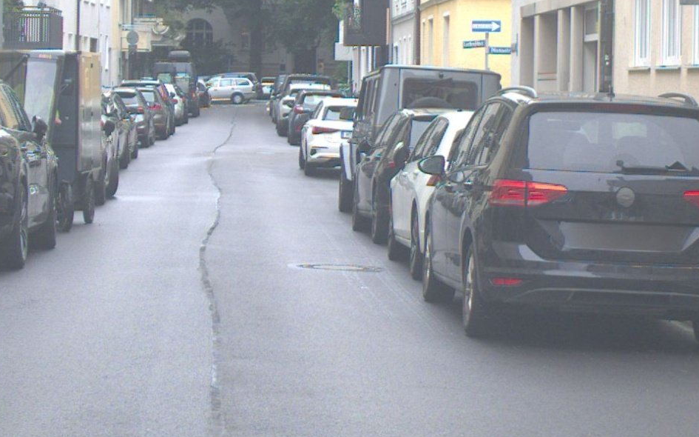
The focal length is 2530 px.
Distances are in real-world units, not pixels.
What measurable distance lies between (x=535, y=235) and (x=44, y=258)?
6.75 m

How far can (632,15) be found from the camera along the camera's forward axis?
121 ft

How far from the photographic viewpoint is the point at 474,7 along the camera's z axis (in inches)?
2617

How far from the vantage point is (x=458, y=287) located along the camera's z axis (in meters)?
19.3

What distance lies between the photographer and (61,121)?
28.0 m

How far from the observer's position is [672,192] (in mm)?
15966

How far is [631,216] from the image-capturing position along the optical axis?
15984 millimetres

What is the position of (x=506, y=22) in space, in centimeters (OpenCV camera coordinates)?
(387, -480, 6259)

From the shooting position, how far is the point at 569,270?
52.2 ft

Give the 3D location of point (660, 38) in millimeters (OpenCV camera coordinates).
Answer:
(4314, -2481, 35351)

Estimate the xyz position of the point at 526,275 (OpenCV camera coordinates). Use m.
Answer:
(1.10, 0.35, 15.88)

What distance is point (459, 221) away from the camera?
1873 centimetres

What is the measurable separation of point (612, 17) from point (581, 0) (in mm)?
2417

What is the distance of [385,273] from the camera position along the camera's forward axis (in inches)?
882
